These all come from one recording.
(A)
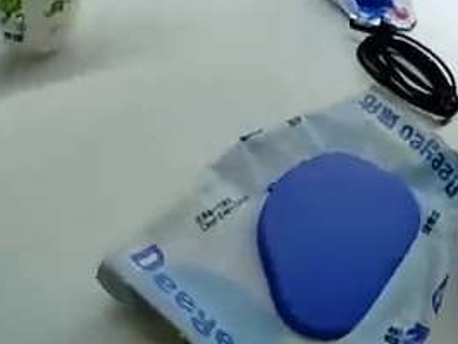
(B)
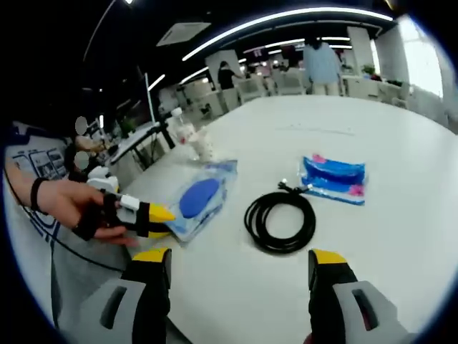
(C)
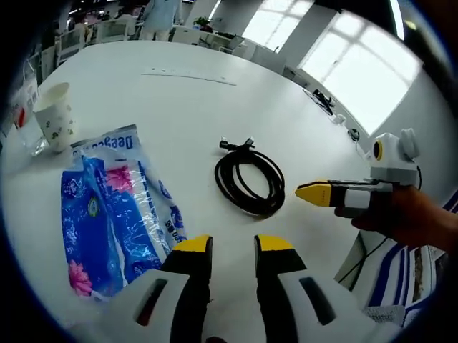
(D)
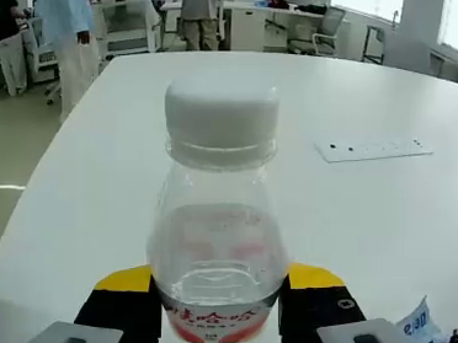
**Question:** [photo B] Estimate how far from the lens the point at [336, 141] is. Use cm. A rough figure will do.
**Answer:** 33

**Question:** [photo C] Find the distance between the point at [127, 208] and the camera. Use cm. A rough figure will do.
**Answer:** 11

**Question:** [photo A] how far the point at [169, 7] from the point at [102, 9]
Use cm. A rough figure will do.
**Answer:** 5

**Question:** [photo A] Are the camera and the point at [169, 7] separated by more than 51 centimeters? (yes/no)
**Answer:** no

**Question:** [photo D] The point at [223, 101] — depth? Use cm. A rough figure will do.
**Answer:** 6

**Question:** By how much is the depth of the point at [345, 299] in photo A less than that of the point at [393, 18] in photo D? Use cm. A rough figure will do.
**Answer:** 226

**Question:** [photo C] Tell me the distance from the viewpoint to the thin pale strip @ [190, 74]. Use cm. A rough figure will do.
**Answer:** 36

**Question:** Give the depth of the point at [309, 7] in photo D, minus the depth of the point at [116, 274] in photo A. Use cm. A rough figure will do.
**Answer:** 282

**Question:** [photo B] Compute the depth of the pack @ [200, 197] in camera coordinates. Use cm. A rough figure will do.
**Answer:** 31

